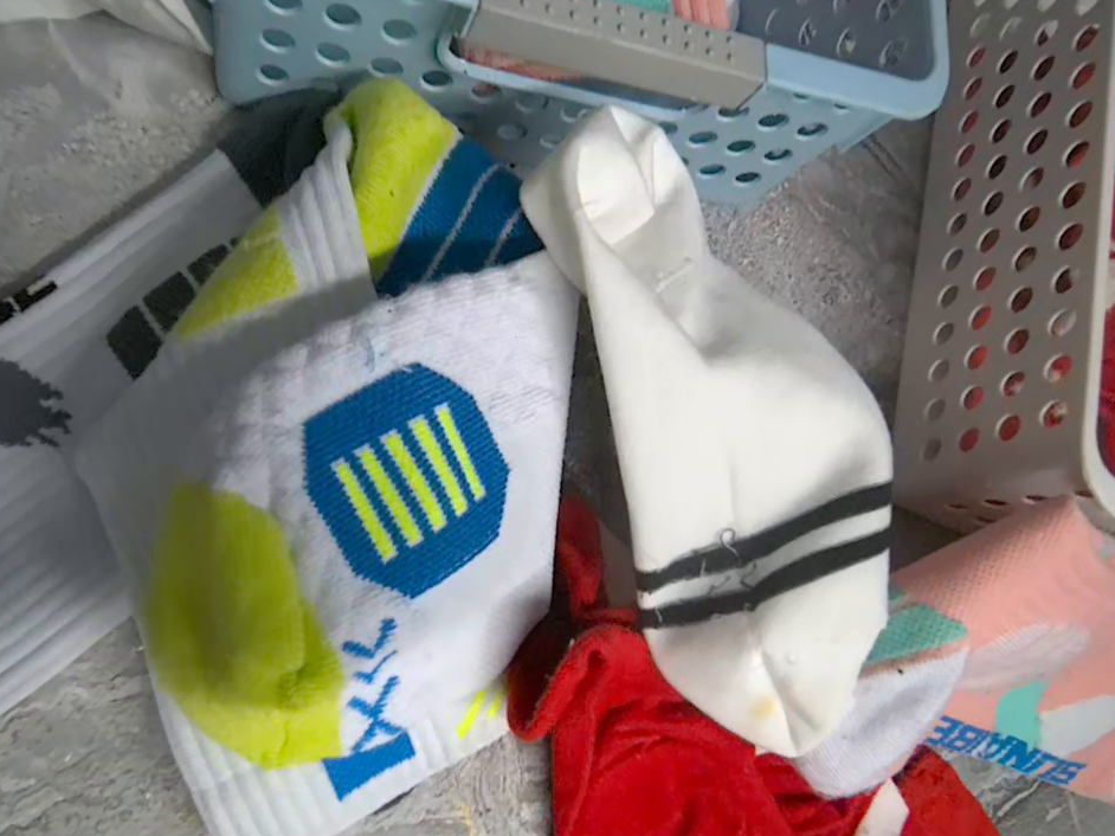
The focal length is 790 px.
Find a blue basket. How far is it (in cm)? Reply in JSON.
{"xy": [337, 2], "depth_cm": 19.9}
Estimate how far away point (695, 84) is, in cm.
20.9
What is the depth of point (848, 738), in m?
0.222
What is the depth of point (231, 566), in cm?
17.0
